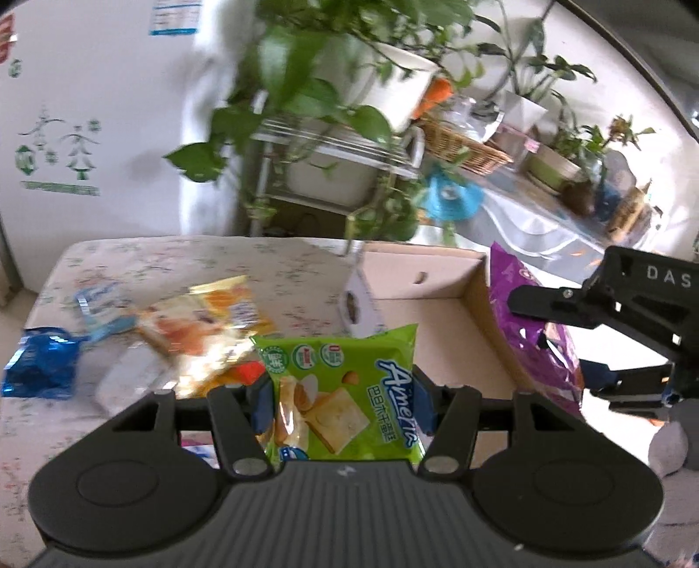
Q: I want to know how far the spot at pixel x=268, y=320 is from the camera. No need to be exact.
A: 34 centimeters.
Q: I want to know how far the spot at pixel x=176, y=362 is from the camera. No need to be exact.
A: 22 centimeters.
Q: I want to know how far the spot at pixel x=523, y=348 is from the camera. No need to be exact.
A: 14 centimeters.
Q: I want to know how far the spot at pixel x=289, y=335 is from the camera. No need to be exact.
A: 34 centimeters.
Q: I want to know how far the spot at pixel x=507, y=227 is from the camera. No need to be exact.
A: 53 centimeters.
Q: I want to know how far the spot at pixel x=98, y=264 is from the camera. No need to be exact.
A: 34 centimeters.
